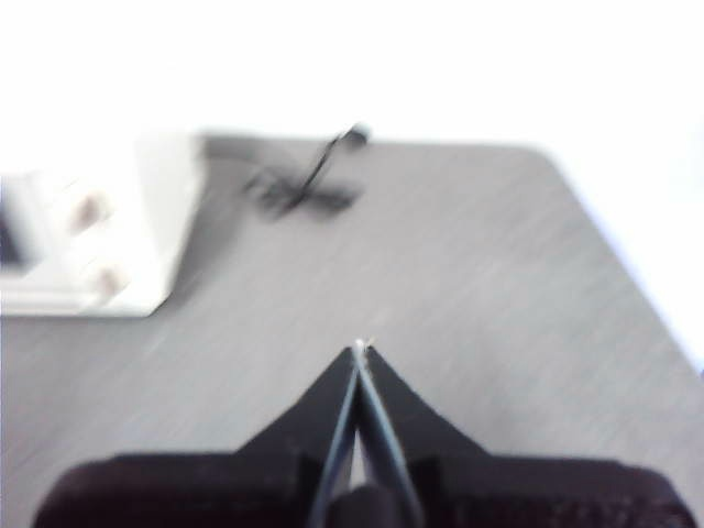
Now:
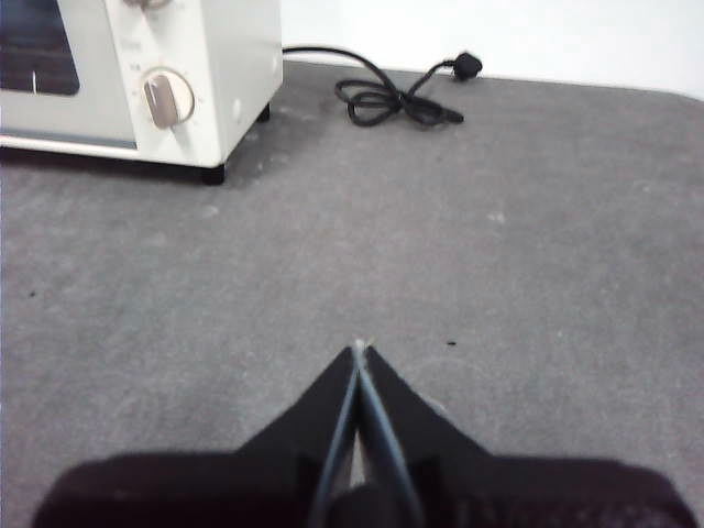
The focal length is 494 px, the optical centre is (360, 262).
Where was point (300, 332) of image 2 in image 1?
hidden
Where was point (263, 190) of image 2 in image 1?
[193, 317]
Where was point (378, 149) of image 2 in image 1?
[287, 249]
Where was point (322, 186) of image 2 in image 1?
[243, 304]
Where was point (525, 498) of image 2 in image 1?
on the gripper
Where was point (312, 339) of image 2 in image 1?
hidden
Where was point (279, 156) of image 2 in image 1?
[202, 271]
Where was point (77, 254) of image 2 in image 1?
[49, 417]
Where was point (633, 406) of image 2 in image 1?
hidden
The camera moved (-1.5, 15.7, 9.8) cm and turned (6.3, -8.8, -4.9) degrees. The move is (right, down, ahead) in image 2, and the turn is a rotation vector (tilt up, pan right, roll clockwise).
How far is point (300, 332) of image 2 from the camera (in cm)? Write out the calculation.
Match in image 1: hidden, so can't triangulate
Depth ≈ 28.2 cm
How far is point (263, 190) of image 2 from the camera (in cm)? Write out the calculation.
Match in image 1: (193, 317)
Lens distortion: small
Corrected for the turn = (193, 317) rotated by (-6.3, 8.8, 4.9) degrees = (266, 359)
Parallax in y = 359 - 190 = 169 px
Pixels from centre = 359 - 262 = 97 px
Depth = (focal length · move down - pixels from centre · move ahead) / parallax = (494 · 15.7 - 97 · 9.8) / 169 = (7755.8 - 950.6) / 169 = 6805.2 / 169 = 40.3 cm
